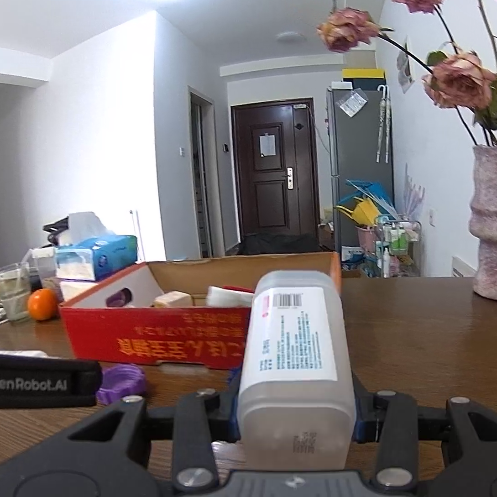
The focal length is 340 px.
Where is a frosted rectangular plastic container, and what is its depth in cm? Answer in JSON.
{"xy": [296, 410], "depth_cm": 9.3}
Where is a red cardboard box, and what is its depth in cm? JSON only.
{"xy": [113, 321], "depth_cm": 32.7}
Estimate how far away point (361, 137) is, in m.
2.71
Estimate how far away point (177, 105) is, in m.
2.79
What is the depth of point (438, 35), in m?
1.12
